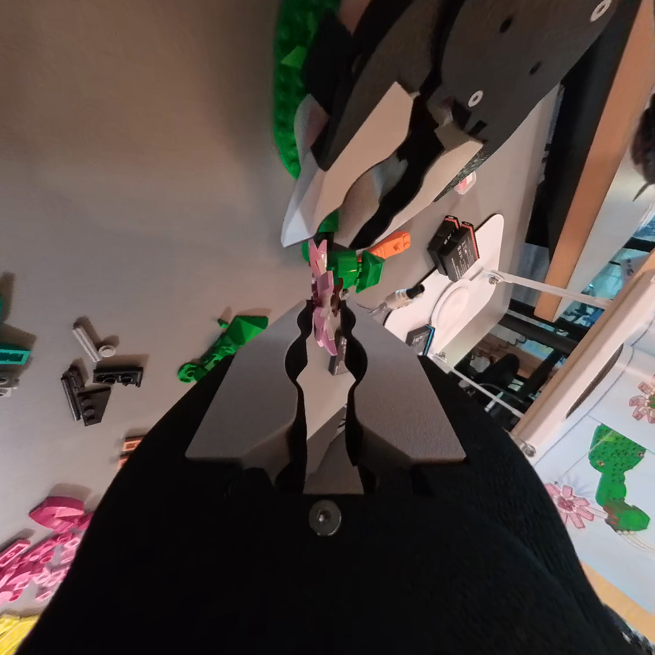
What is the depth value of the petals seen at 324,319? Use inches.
Roughly 5.1 inches

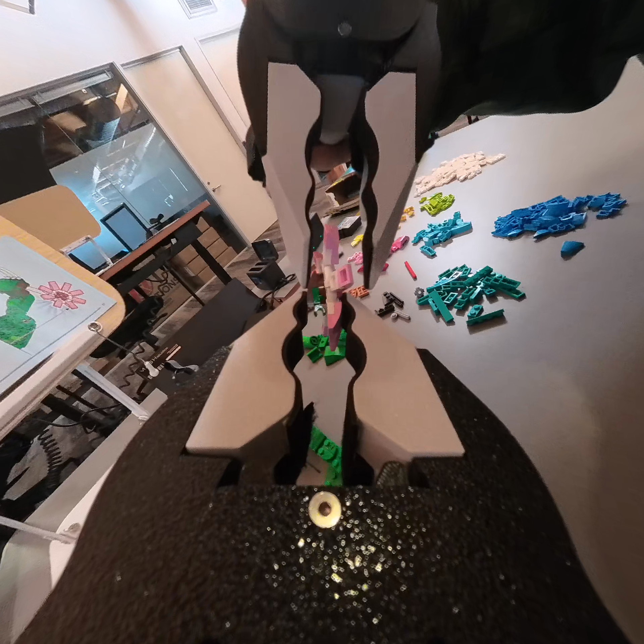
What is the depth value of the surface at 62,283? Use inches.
Roughly 13.0 inches

